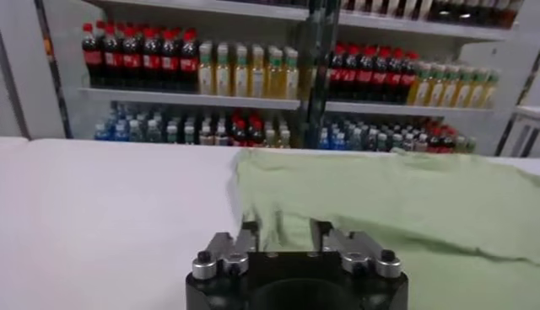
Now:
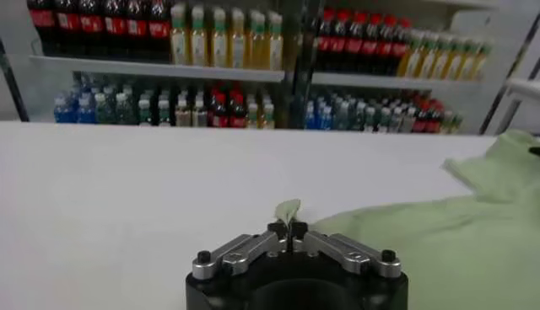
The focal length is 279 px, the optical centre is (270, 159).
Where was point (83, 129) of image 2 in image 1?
[132, 145]
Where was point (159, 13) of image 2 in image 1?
[190, 50]
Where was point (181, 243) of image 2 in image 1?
[214, 230]
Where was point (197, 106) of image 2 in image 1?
[219, 132]
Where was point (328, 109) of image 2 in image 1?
[341, 134]
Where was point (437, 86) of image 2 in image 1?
[447, 113]
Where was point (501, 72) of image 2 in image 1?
[510, 100]
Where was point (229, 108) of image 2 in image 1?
[248, 133]
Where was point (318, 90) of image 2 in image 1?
[332, 117]
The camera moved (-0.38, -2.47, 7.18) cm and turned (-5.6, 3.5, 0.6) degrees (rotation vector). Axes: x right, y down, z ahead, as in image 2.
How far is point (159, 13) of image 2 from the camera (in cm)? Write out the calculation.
Same point in image 1: (190, 50)
Lens distortion: small
With the camera's turn undone = (190, 50) rotated by (5.6, -3.5, -0.6) degrees = (166, 16)
Shift in x = 166 - 159 = 7 px, too small to triangulate
Estimated depth ≈ 96.1 cm
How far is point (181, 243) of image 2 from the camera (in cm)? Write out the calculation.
Same point in image 1: (214, 230)
Lens distortion: small
With the camera's turn undone = (214, 230) rotated by (5.6, -3.5, -0.6) degrees = (198, 203)
Shift in y = 203 - 243 = -40 px
Pixels from centre = 203 - 159 = 44 px
Depth = (focal length · move down - pixels from centre · move ahead) / shift = (279 · (-2.47) - 44 · 7.18) / (-40) = (-689.13 - 315.92) / (-40) = -1005.05 / (-40) = 25.1 cm
